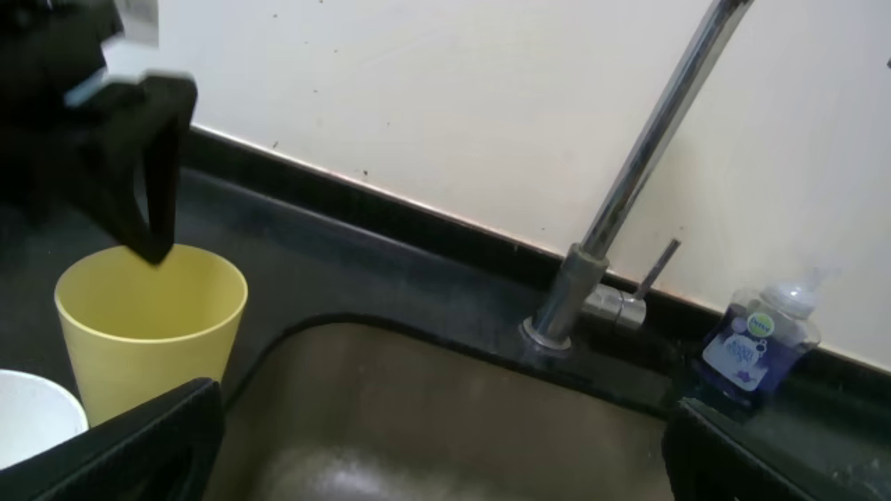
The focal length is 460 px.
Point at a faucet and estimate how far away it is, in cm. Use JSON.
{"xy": [577, 294], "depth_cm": 40.7}
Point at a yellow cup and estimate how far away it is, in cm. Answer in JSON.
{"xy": [149, 317], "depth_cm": 24.8}
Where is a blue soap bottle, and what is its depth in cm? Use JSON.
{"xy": [762, 336], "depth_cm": 44.0}
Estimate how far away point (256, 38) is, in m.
0.452
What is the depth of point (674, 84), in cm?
33.8
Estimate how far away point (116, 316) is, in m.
0.233
